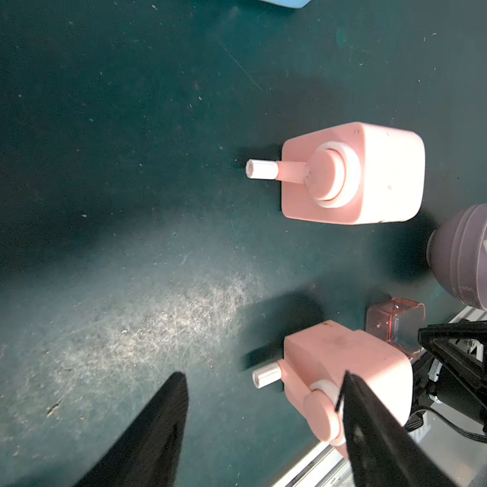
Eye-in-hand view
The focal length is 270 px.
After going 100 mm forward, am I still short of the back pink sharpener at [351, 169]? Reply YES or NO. NO
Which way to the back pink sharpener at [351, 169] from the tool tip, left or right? right
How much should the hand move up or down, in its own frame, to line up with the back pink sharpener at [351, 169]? up 54 mm
